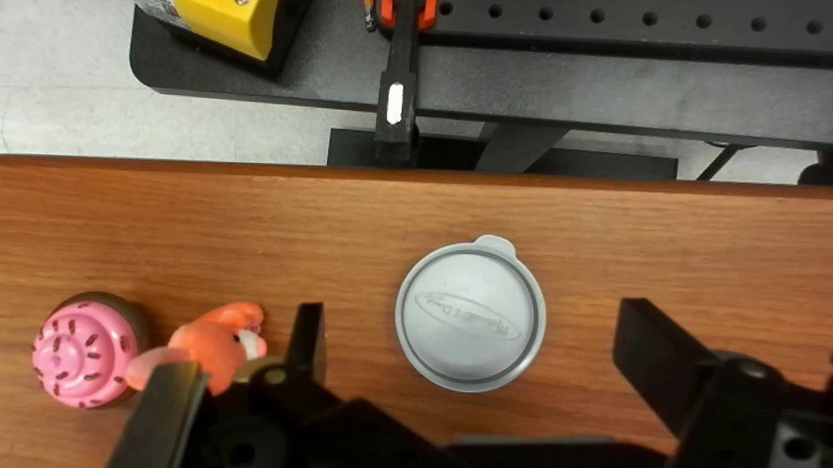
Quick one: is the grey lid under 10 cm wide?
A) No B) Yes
B)
